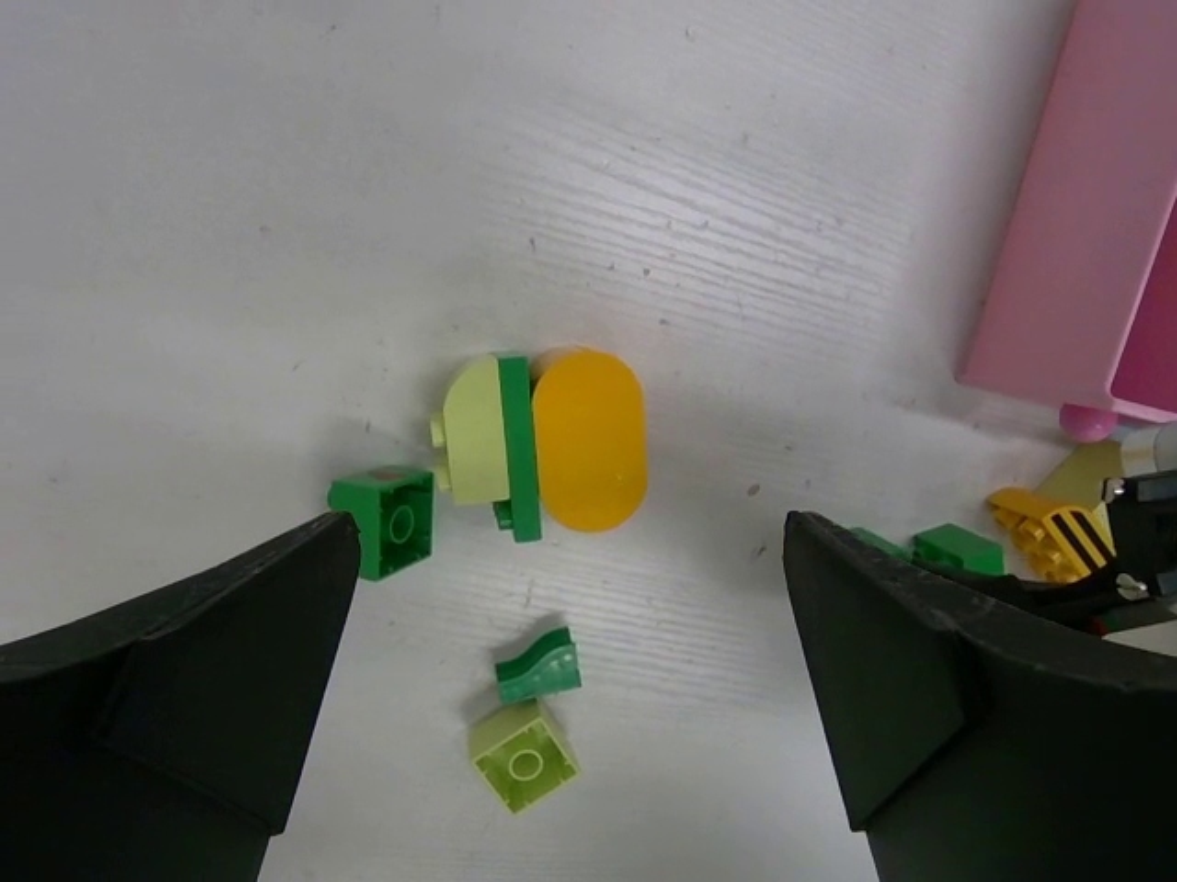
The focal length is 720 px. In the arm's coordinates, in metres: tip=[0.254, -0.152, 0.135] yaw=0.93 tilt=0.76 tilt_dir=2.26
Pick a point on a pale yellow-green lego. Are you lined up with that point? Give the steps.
Pale yellow-green lego: pixel (468, 427)
Where the gripper would land if it went straight down: (513, 458)
Offset right in the image ≈ -0.015 m
Offset up in the image ≈ 0.011 m
Image right, in the arm's axes = (cos(yaw), sin(yaw)) = (cos(0.93), sin(0.93)) = (0.598, 0.802)
Image up, in the arm's axes = (-sin(yaw), cos(yaw)) = (-0.802, 0.598)
Move = offset right * image right + offset up * image up = -0.015 * (0.598, 0.802) + 0.011 * (-0.802, 0.598) = (-0.018, -0.005) m
Goal = tip + move = (0.254, -0.152) + (-0.018, -0.005) = (0.236, -0.157) m
Distance to move = sqrt((-0.018)^2 + (-0.005)^2) = 0.019 m
Lined up (within 0.02 m)? 0.019 < 0.02, so yes
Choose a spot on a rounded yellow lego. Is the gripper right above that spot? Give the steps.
Rounded yellow lego: pixel (585, 399)
Where the gripper would land if it went straight down: (513, 458)
Offset right in the image ≈ 0.024 m
Offset up in the image ≈ 0.019 m
Image right, in the arm's axes = (cos(yaw), sin(yaw)) = (cos(0.93), sin(0.93)) = (0.598, 0.802)
Image up, in the arm's axes = (-sin(yaw), cos(yaw)) = (-0.802, 0.598)
Move = offset right * image right + offset up * image up = 0.024 * (0.598, 0.802) + 0.019 * (-0.802, 0.598) = (-0.001, 0.031) m
Goal = tip + move = (0.254, -0.152) + (-0.001, 0.031) = (0.253, -0.121) m
Distance to move = sqrt((-0.001)^2 + 0.031^2) = 0.031 m
Lined up (within 0.02 m)? 0.031 >= 0.02, so no
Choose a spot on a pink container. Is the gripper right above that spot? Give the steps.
Pink container: pixel (1076, 335)
Where the gripper would land if it went straight down: (513, 458)
Offset right in the image ≈ 0.199 m
Offset up in the image ≈ 0.040 m
Image right, in the arm's axes = (cos(yaw), sin(yaw)) = (cos(0.93), sin(0.93)) = (0.598, 0.802)
Image up, in the arm's axes = (-sin(yaw), cos(yaw)) = (-0.802, 0.598)
Move = offset right * image right + offset up * image up = 0.199 * (0.598, 0.802) + 0.040 * (-0.802, 0.598) = (0.087, 0.184) m
Goal = tip + move = (0.254, -0.152) + (0.087, 0.184) = (0.341, 0.032) m
Distance to move = sqrt(0.087^2 + 0.184^2) = 0.204 m
Lined up (within 0.02 m)? 0.204 >= 0.02, so no
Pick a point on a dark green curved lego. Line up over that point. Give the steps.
Dark green curved lego: pixel (545, 669)
Where the gripper would land if it went straight down: (513, 458)
Offset right in the image ≈ 0.012 m
Offset up in the image ≈ -0.087 m
Image right, in the arm's axes = (cos(yaw), sin(yaw)) = (cos(0.93), sin(0.93)) = (0.598, 0.802)
Image up, in the arm's axes = (-sin(yaw), cos(yaw)) = (-0.802, 0.598)
Move = offset right * image right + offset up * image up = 0.012 * (0.598, 0.802) + (-0.087) * (-0.802, 0.598) = (0.077, -0.042) m
Goal = tip + move = (0.254, -0.152) + (0.077, -0.042) = (0.331, -0.194) m
Distance to move = sqrt(0.077^2 + (-0.042)^2) = 0.088 m
Already lined up (within 0.02 m)? 0.088 >= 0.02, so no
